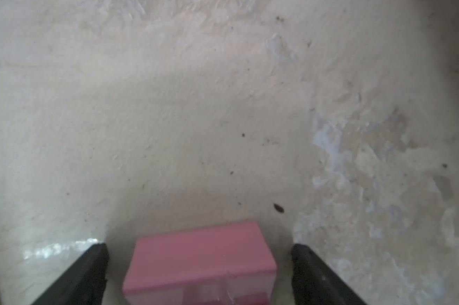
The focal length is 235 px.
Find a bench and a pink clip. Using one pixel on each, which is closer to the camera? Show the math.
Bench: at (195, 93), depth ≈ 10.6 cm
Pink clip: at (200, 264), depth ≈ 8.3 cm
Comparison: 8.3 < 10.6
Answer: pink clip
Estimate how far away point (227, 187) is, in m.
0.103
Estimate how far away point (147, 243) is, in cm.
9.4
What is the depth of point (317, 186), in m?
0.103
